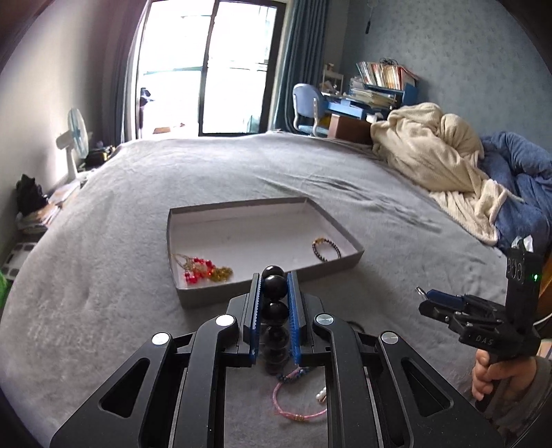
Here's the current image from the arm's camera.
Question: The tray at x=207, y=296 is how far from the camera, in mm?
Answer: Its depth is about 229 millimetres.

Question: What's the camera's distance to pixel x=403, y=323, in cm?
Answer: 24.8 centimetres or so.

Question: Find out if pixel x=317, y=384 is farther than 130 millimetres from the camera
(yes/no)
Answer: Yes.

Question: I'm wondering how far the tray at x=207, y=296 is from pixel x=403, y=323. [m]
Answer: ~0.273 metres

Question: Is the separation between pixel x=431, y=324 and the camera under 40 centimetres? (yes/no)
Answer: Yes.

